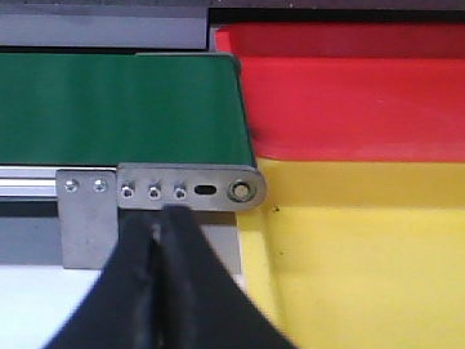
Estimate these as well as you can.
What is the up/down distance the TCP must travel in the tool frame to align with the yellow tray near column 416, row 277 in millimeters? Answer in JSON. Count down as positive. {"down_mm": 156}
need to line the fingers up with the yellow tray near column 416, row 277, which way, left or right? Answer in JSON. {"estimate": "right"}
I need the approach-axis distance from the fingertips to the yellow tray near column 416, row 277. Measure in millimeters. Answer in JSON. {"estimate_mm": 202}
